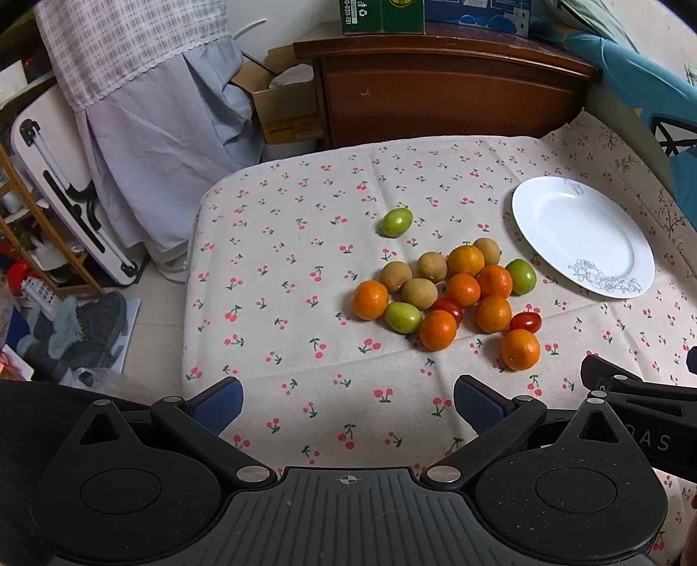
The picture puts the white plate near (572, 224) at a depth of 12.7 inches.
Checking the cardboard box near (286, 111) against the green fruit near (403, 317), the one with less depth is the green fruit.
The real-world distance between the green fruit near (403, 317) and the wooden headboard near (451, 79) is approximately 15.4 inches.
